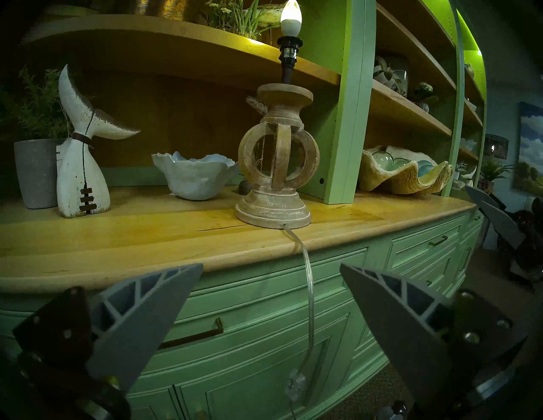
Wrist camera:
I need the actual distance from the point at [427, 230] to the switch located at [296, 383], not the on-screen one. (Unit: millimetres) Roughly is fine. 592
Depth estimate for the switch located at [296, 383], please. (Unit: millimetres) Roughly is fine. 327
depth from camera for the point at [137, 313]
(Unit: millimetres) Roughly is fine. 64
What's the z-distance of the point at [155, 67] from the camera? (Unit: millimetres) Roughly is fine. 415
